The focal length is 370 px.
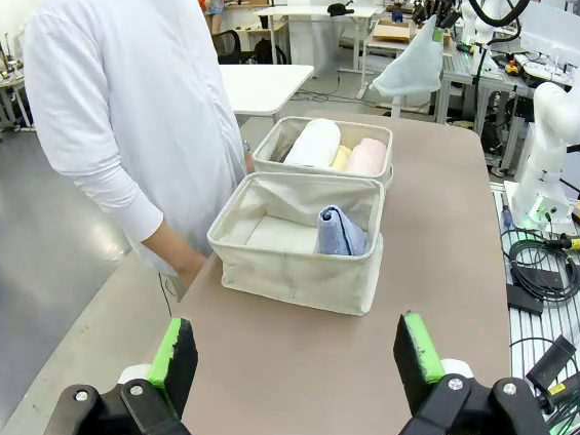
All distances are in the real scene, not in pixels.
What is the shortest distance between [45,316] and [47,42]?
5.796 feet

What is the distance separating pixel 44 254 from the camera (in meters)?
2.06

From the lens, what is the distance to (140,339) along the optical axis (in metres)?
1.56

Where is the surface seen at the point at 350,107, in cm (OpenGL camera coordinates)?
(59.8, 109.0, -354.3)

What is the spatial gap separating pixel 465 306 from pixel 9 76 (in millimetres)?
5165

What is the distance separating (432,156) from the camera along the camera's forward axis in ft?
3.27

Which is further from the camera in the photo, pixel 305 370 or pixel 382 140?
pixel 382 140

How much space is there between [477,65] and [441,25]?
1.62m

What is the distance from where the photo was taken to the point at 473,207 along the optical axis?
32.24 inches

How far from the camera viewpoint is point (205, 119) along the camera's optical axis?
0.74 metres

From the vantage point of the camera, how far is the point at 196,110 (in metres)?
0.71

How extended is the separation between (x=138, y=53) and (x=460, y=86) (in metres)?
2.90

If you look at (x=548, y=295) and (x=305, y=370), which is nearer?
(x=305, y=370)

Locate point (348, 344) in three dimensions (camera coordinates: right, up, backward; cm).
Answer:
(9.5, -20.5, -57.5)

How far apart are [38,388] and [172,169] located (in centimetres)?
144.3

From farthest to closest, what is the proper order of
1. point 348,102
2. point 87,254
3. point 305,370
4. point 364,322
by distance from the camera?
point 348,102 > point 87,254 > point 364,322 > point 305,370

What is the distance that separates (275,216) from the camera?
0.81m

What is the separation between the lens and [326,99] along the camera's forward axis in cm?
375.2

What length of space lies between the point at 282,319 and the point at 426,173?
564mm

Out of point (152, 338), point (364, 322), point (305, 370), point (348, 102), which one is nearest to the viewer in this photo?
point (305, 370)

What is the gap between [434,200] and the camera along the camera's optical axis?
84.4cm

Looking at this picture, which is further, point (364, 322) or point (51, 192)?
point (51, 192)

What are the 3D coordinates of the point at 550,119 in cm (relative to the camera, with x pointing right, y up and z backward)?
(68.4, 26.0, -78.5)
